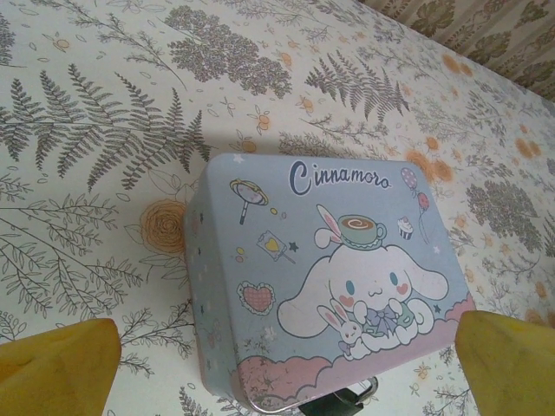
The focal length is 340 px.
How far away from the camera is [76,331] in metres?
0.08

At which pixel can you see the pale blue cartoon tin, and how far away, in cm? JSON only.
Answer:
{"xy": [329, 286], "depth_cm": 18.2}

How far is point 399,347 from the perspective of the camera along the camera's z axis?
0.19m

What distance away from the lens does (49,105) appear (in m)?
0.23

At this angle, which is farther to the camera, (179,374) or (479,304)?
(479,304)

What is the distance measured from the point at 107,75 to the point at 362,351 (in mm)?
260

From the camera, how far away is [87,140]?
229mm

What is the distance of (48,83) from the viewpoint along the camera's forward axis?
0.23 meters

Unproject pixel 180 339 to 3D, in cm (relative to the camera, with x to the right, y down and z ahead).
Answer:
(-6.1, 8.1, 20.7)

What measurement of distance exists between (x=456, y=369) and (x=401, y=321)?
0.507 ft

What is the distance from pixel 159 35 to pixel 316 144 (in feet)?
0.56

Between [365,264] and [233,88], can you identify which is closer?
[365,264]

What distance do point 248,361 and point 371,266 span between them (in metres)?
0.09

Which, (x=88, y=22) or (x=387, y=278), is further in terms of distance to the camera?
(x=88, y=22)

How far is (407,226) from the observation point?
22.9cm

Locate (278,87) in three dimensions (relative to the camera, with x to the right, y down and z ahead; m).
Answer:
(-0.002, -0.120, 0.336)

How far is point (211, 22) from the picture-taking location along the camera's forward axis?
32.9 centimetres

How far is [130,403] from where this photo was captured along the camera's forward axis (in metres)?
0.18

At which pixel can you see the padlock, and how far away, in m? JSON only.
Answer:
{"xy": [355, 403], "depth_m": 0.213}
